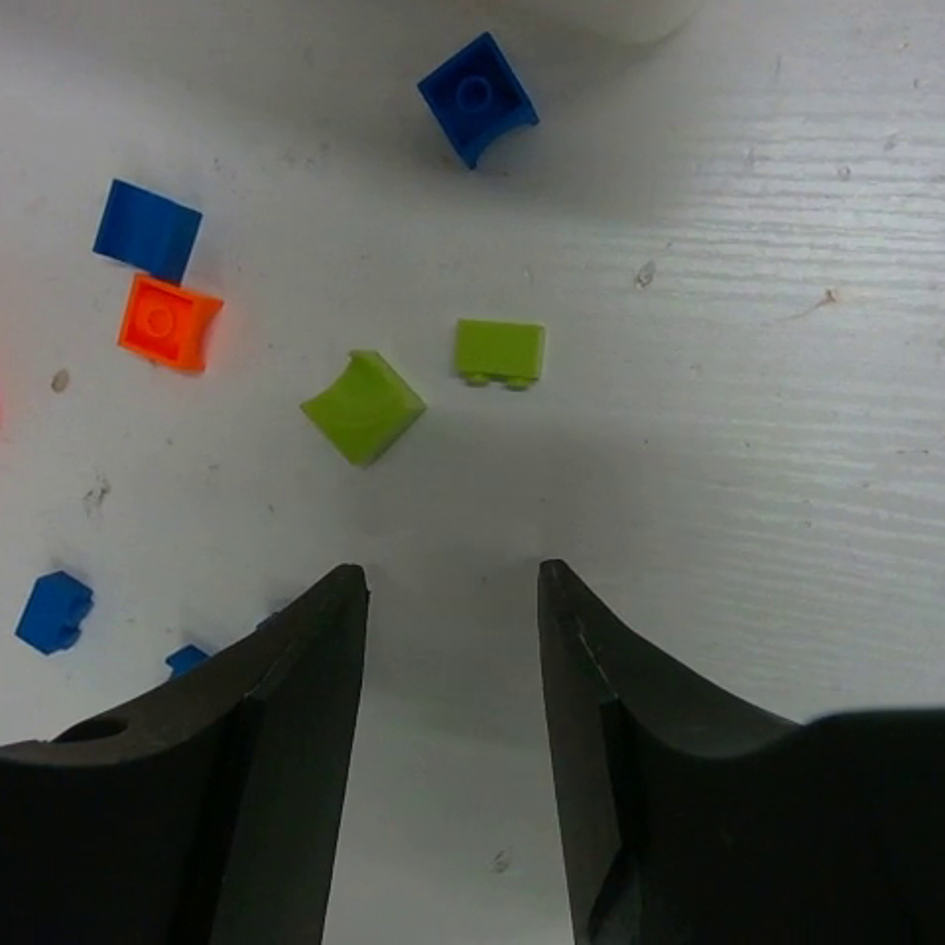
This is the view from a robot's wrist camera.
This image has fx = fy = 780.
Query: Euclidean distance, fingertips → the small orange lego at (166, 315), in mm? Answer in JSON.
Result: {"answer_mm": 79}
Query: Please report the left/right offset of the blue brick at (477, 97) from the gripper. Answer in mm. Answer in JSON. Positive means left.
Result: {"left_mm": -5}
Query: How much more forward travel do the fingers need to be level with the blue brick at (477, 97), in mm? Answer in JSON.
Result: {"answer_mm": 61}
